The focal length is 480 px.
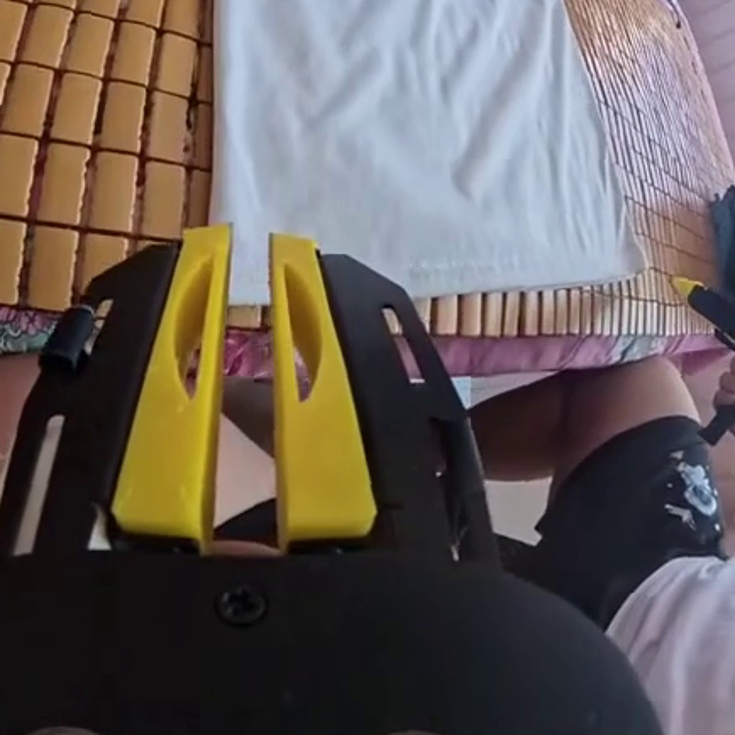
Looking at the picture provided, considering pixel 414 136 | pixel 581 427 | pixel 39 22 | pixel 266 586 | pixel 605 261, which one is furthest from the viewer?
pixel 581 427

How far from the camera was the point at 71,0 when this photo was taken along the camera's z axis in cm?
19.2

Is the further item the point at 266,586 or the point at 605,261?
the point at 605,261

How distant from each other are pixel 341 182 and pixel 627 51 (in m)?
0.824

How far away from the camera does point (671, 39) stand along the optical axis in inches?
40.03

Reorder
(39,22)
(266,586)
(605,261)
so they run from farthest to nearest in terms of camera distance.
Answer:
(605,261) → (39,22) → (266,586)

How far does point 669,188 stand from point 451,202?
63.8 cm

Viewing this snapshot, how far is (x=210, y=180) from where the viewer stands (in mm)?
261

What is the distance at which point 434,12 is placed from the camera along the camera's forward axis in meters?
0.388

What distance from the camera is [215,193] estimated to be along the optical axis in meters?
0.255

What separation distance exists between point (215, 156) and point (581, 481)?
2.047 feet

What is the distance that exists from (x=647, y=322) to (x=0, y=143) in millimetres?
766

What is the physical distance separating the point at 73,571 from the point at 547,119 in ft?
1.952

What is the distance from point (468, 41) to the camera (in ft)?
1.369

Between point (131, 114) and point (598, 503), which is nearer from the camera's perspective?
point (131, 114)

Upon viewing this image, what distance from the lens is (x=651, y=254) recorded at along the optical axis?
2.175ft

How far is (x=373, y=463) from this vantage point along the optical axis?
78 mm

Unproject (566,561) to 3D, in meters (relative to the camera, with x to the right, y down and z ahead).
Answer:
(0.247, 0.245, 0.563)

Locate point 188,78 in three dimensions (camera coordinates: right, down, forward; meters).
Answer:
(-0.109, -0.178, 0.245)

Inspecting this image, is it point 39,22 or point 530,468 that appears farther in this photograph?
point 530,468

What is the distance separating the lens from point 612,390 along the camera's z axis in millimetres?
702

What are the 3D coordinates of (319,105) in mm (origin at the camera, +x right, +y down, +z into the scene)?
(-30, -185, 305)

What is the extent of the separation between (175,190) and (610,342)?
567 millimetres
